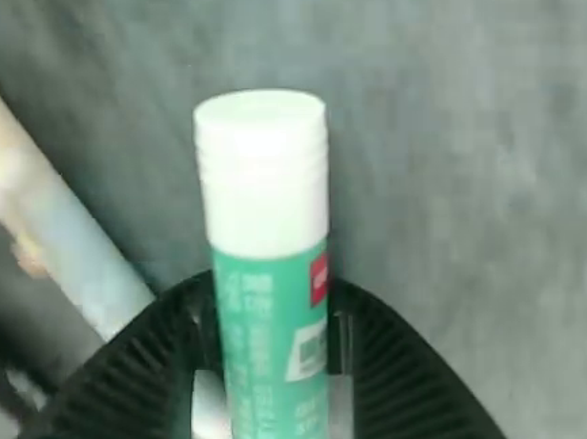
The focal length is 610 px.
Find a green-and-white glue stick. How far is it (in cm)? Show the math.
Position in the image: (262, 320)
Edges: (217, 309), (327, 300)
Size in pixels = √((327 - 217)² + (309 - 300)²) = 110 px
Real size ≈ 2.0 cm
Depth = focal length × real size / size in pixels = 610 × 2.0 / 110 = 11.1 cm
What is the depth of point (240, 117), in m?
0.09
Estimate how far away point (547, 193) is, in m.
0.11
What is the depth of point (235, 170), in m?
0.09
